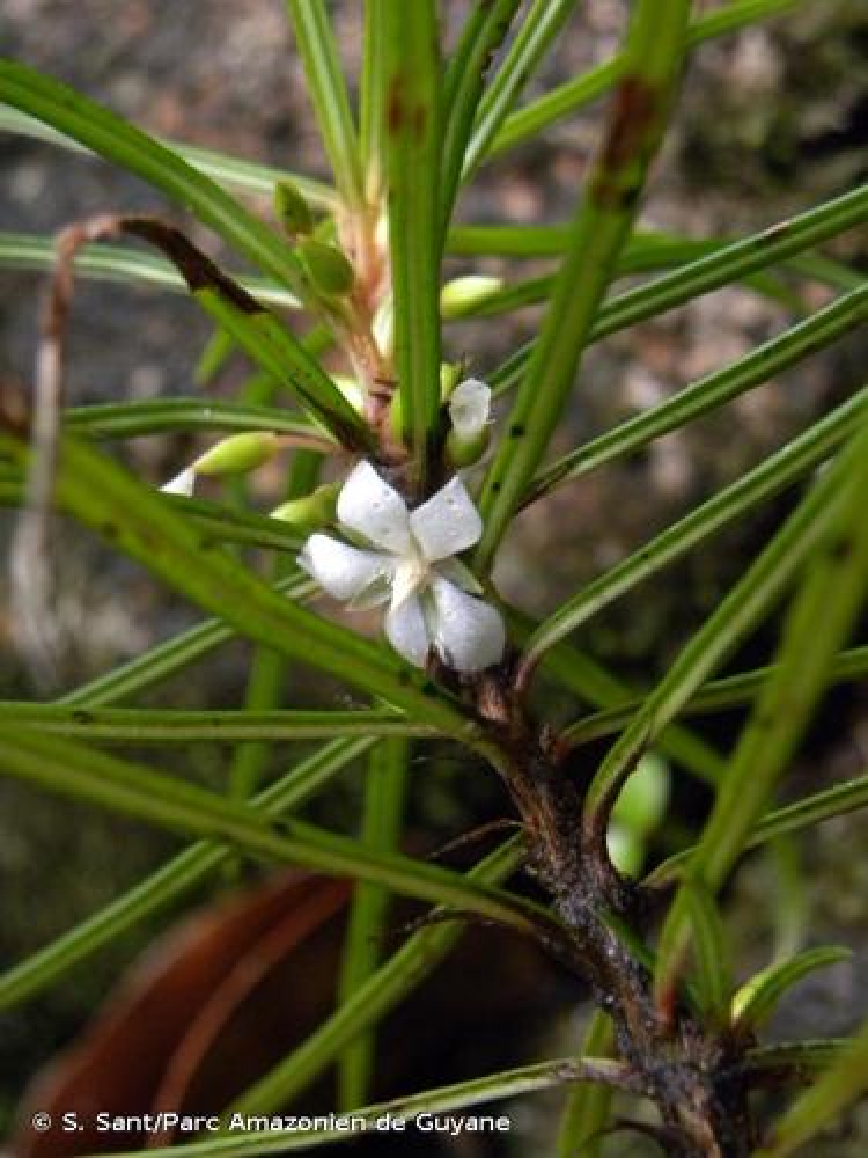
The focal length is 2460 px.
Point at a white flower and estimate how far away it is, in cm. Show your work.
Location: (410, 570)
Edges: (341, 492), (494, 663)
Apparent span = √((494 - 341)² + (663 - 492)²) = 229 px
Physical span ≈ 1.2 cm
Depth = focal length × physical span / apparent span = 2460 × 1.2 / 229 = 12.9 cm
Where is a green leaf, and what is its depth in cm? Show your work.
Location: (371, 906)
Edges: (348, 1105), (394, 739)
Apparent span = √((394 - 348)² + (1105 - 739)²) = 369 px
Physical span ≈ 2.5 cm
Depth = focal length × physical span / apparent span = 2460 × 2.5 / 369 = 16.7 cm
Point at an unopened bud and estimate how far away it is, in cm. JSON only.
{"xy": [468, 422], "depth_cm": 13.0}
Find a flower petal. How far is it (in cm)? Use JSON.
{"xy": [466, 628], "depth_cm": 12.8}
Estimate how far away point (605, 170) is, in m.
0.104
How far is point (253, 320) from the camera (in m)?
0.126
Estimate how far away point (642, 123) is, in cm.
10.3
